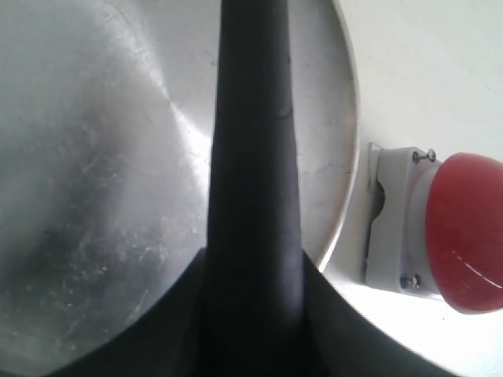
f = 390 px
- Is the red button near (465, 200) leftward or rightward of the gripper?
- Right
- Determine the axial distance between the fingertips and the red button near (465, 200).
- ~3.2 inches
